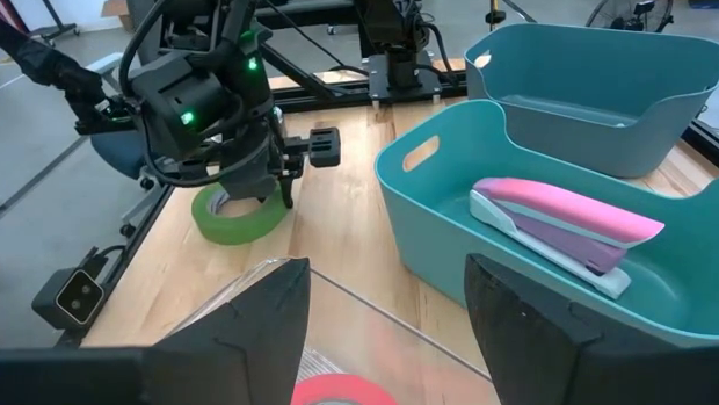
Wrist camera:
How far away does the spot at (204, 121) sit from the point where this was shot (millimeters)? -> The spot at (204, 121) appears at a camera distance of 317 mm.
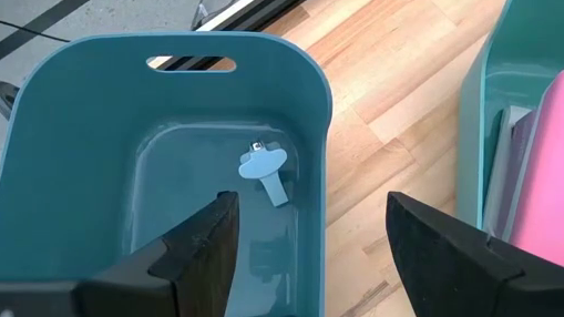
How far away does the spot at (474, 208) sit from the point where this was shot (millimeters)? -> The spot at (474, 208) appears at a camera distance of 228 mm.
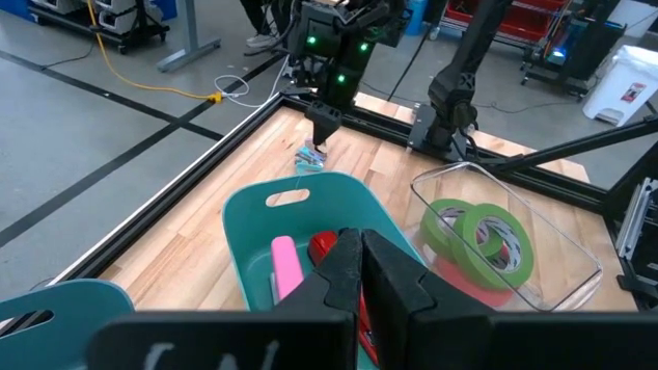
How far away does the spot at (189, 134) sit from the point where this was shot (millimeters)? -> The spot at (189, 134) appears at a camera distance of 2037 mm.
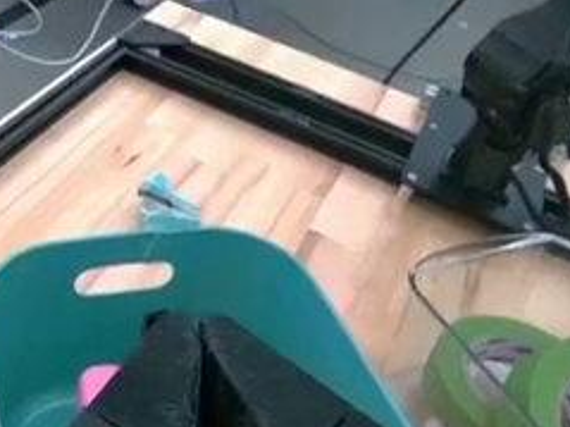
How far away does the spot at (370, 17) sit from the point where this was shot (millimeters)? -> The spot at (370, 17) appears at a camera distance of 3236 mm.
